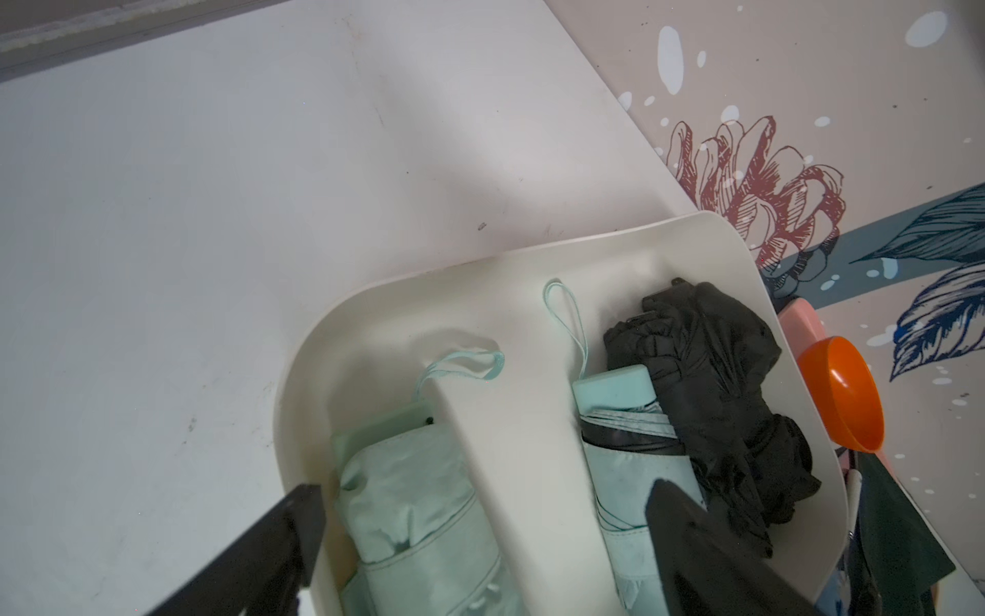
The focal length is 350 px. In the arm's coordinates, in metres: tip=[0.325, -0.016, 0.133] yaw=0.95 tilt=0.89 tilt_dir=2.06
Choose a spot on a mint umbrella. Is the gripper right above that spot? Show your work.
Mint umbrella: at (415, 513)
Going straight down, the gripper lands at: (411, 467)
Error right in the picture ≈ 0.002 m
Error up in the picture ≈ -0.016 m
Picture right, in the arm's axes = (cos(yaw), sin(yaw)) = (cos(0.95), sin(0.95)) = (0.582, 0.813)
Picture up, in the arm's axes = (-sin(yaw), cos(yaw)) = (-0.813, 0.582)
Move = error right × picture right + error up × picture up = 0.002 × (0.582, 0.813) + (-0.016) × (-0.813, 0.582) = (0.014, -0.008) m
Goal = tip + move = (0.325, -0.016) + (0.014, -0.008) = (0.339, -0.024) m
Length of the move = √(0.014² + (-0.008)²) = 0.016 m
Lined up (within 0.02 m)? 0.016 < 0.02, so yes
